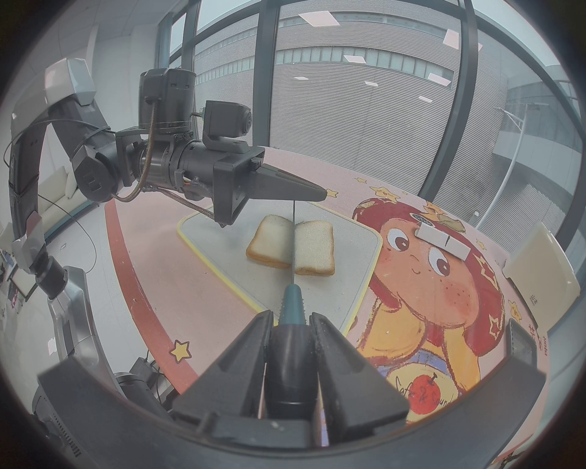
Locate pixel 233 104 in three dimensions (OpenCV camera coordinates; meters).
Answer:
(-0.047, -0.106, 0.102)

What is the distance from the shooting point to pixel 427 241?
23.1cm

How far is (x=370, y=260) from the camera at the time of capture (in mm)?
188

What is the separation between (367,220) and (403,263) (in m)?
0.097

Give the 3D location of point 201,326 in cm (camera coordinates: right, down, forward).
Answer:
(-7.8, 7.9, 11.5)

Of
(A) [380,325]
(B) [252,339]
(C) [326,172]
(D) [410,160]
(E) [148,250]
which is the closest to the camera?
(B) [252,339]

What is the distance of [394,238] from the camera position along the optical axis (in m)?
0.232

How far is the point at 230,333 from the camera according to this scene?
0.115 m

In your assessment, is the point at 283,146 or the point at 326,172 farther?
the point at 283,146

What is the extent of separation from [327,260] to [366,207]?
18.6 cm

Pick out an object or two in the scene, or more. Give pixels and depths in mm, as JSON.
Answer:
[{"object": "bread", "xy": [311, 248], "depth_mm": 180}]

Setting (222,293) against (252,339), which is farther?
(222,293)

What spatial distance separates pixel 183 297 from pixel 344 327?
0.154 meters

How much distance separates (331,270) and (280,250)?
0.059m

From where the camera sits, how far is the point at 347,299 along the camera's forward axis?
0.146 m

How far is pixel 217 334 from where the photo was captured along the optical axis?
0.370 ft

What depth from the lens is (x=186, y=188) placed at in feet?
0.431

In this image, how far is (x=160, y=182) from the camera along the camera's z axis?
12.9 centimetres
